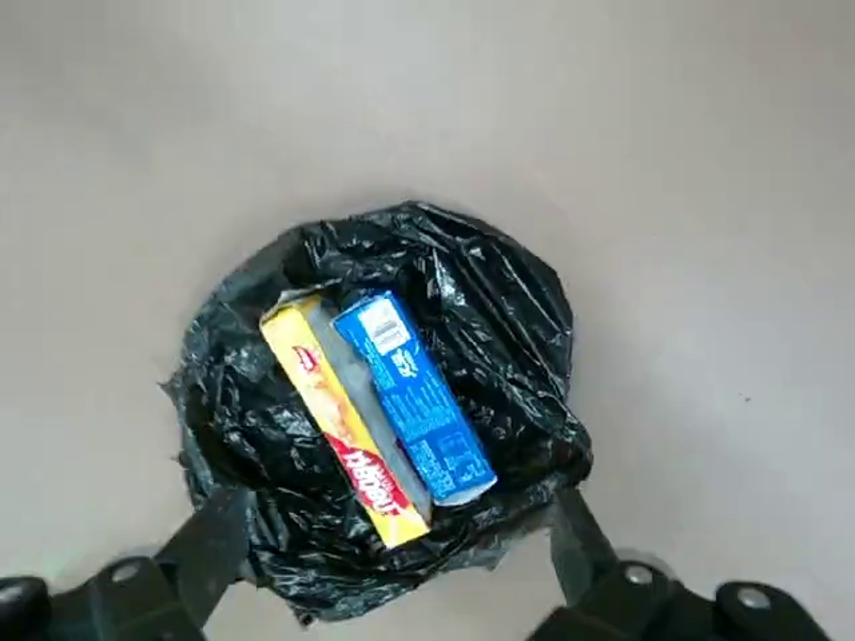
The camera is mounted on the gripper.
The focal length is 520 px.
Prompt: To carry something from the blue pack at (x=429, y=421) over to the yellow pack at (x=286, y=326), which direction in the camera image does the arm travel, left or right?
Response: Left.

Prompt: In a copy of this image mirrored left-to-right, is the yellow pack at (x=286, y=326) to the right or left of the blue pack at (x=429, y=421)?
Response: Right.

